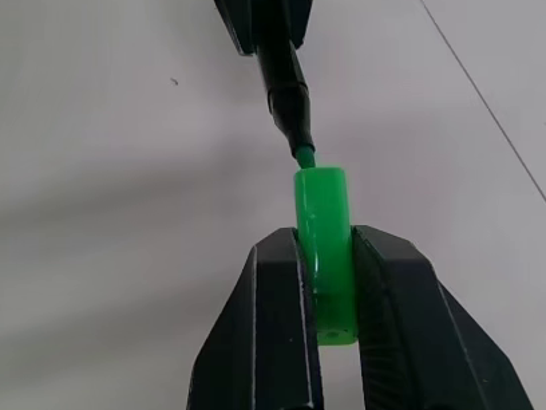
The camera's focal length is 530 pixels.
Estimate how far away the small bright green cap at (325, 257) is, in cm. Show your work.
Real size: about 3.4 cm
Edges: (320, 166), (331, 345)
Size in the image = sqrt((331 - 320)^2 + (345 - 166)^2) = 179 px
Distance from the camera = focal length * real size / size in the image = 530 * 3.4 / 179 = 10.1 cm
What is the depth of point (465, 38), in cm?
27.7
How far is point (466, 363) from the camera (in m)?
0.064
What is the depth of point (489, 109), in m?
0.259
